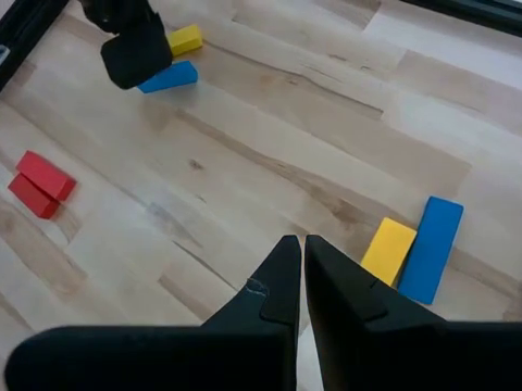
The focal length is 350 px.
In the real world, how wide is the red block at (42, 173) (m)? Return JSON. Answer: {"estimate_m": 0.032}
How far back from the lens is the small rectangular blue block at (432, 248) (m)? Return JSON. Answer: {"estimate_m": 0.300}
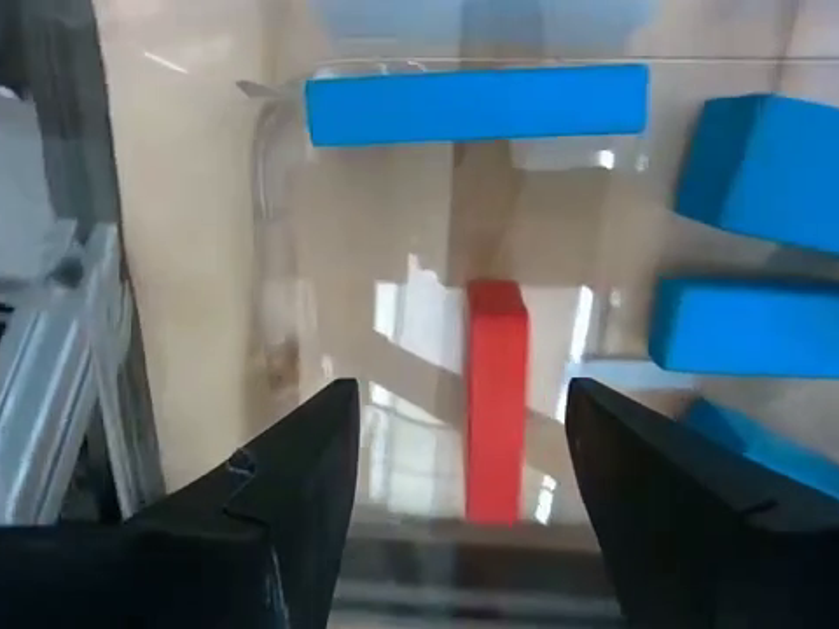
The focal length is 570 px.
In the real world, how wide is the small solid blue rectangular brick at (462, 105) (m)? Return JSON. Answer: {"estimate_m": 0.014}
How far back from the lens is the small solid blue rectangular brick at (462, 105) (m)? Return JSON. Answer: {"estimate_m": 0.125}
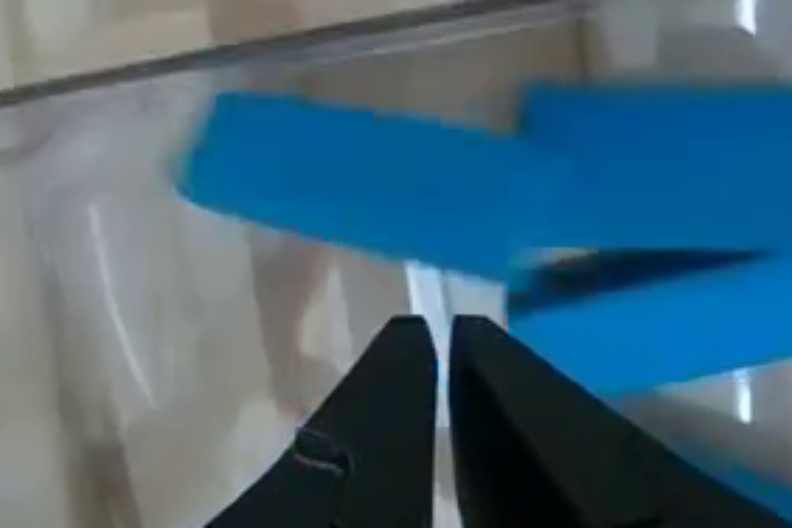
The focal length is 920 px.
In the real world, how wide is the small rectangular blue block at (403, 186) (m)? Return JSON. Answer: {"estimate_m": 0.027}
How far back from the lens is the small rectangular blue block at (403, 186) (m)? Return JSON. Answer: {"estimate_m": 0.180}
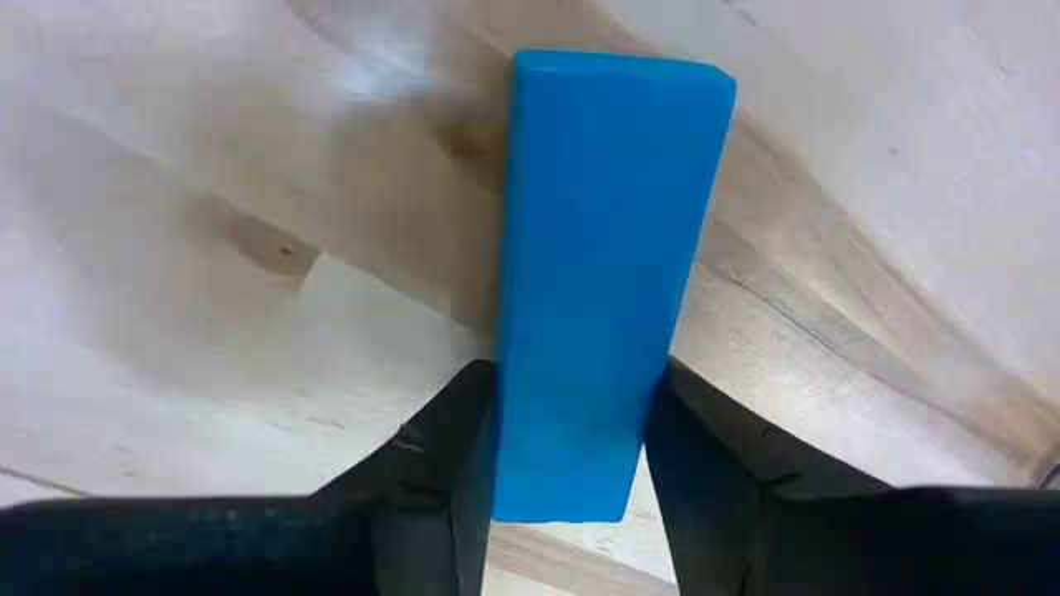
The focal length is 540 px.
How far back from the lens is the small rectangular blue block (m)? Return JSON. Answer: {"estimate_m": 0.074}
